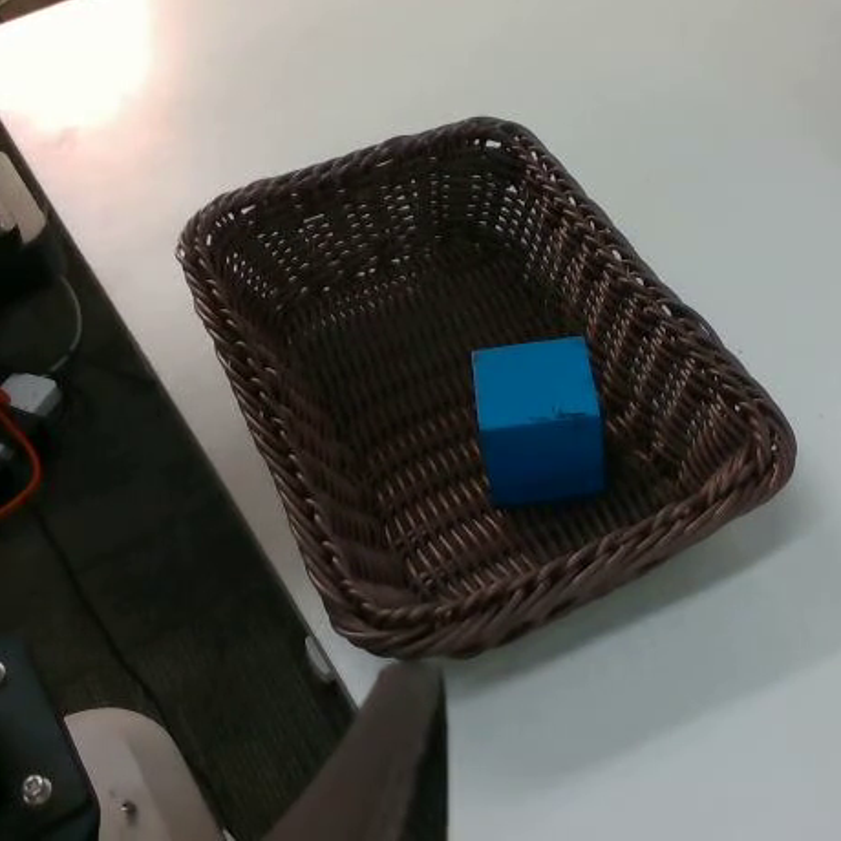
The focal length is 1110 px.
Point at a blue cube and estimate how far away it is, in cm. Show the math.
Pixel: (538, 419)
Opposite edges: (529, 342), (550, 501)
Apparent size = √((550 - 529)² + (501 - 342)²) = 160 px
Physical size ≈ 6.9 cm
Depth = focal length · physical size / apparent size = 1110 · 6.9 / 160 = 47.9 cm
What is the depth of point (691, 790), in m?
0.40
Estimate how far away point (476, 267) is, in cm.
60.0
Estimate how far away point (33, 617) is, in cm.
144.7
